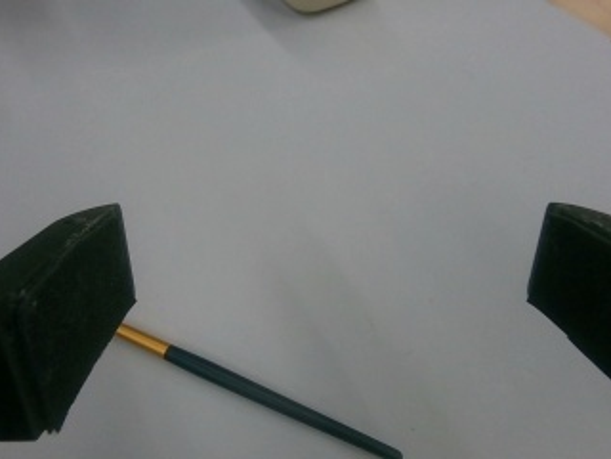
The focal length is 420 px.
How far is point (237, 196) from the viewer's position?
0.238 meters

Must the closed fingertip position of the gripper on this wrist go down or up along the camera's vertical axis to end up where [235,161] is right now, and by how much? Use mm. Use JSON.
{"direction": "up", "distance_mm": 48}

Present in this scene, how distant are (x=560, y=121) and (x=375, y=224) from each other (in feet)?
0.503

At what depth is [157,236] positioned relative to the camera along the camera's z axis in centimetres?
22.4

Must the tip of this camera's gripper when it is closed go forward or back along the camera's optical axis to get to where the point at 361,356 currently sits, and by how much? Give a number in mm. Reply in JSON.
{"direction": "forward", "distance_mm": 78}

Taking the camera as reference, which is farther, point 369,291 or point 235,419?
point 369,291

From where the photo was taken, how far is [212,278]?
0.691ft

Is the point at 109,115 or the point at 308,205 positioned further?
the point at 109,115

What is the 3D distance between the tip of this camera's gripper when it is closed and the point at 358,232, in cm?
11.5

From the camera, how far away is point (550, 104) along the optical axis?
0.282 metres

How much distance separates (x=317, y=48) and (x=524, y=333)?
0.778 ft

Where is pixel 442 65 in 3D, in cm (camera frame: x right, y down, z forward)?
(9.9, -11.9, 30.2)

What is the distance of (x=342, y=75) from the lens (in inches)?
11.61

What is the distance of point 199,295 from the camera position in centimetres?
20.5

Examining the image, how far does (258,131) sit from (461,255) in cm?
14.3

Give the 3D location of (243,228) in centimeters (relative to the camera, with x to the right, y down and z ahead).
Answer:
(-3.4, -0.1, 22.7)

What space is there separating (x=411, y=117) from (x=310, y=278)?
0.134 m

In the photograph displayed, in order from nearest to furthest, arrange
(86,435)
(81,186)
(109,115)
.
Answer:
(86,435) → (81,186) → (109,115)

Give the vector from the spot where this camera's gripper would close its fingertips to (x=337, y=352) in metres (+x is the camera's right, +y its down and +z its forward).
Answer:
(0.007, 0.050, 0.079)

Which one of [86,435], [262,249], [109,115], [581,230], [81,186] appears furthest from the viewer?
[109,115]

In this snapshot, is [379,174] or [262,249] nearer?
[262,249]

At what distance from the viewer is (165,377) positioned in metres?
0.184

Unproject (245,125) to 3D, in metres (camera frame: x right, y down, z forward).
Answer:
(-0.039, -0.067, 0.268)

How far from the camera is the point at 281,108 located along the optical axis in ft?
0.909

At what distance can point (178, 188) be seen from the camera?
24.0 cm

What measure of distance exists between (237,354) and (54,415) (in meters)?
0.130

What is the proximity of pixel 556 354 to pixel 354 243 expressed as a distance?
10.7 cm
